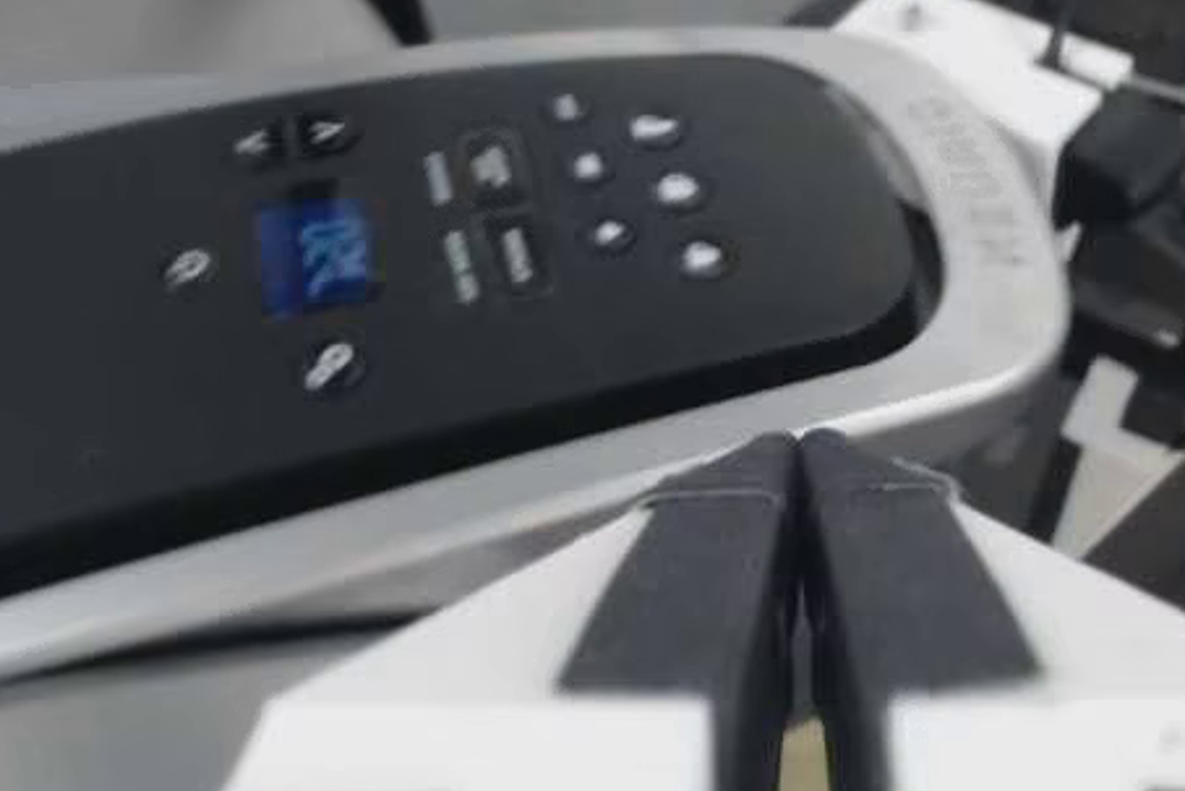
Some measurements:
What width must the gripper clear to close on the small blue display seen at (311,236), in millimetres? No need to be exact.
approximately 17 mm
